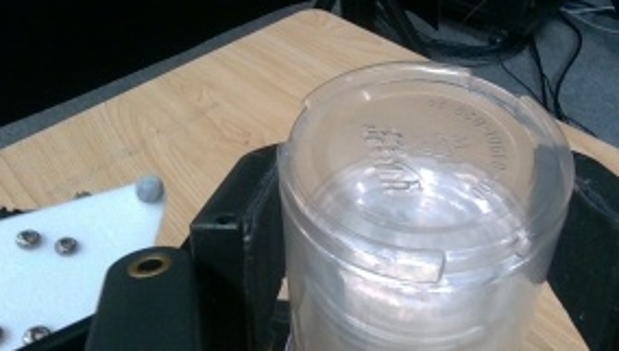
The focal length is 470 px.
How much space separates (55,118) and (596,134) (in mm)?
1473

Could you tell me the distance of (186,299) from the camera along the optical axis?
6.4 cm

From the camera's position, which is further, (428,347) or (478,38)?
(478,38)

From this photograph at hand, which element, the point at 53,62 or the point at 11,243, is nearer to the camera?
the point at 11,243

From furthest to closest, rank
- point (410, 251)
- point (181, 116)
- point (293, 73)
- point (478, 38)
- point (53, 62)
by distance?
point (478, 38), point (53, 62), point (293, 73), point (181, 116), point (410, 251)

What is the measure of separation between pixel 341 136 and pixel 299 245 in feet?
0.074

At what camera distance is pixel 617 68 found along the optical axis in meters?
1.415

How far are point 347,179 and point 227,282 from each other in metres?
0.027

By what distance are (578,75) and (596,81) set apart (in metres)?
0.057

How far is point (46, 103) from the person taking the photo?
1.345 meters

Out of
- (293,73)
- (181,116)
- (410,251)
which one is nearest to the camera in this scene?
(410,251)

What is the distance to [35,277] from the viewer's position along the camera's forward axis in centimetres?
9.7

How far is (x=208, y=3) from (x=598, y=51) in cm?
128.8

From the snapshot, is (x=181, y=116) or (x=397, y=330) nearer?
(x=397, y=330)

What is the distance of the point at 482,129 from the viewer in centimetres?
8.9

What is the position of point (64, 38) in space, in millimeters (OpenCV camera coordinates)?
(-622, -354, 1276)

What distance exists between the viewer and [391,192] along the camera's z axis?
0.083 metres

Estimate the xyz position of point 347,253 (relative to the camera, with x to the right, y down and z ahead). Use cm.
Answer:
(0.6, 1.3, 7.7)

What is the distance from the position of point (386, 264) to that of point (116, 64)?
1.479 metres

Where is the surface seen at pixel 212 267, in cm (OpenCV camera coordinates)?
(-1.5, 1.4, 7.7)

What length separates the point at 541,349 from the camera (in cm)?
25.3

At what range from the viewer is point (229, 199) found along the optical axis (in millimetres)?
82

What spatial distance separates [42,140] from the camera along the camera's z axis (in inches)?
16.65
